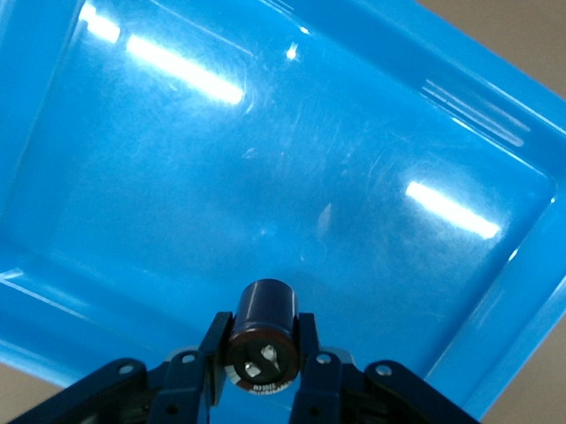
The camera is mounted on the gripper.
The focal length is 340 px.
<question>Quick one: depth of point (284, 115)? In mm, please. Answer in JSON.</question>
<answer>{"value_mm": 190}</answer>
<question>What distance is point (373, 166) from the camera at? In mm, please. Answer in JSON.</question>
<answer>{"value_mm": 199}</answer>
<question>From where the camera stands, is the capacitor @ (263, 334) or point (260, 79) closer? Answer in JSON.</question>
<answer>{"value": "capacitor @ (263, 334)"}</answer>
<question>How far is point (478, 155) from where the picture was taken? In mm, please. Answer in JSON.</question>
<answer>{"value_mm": 199}</answer>
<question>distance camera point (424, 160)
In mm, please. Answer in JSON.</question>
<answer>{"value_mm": 199}</answer>
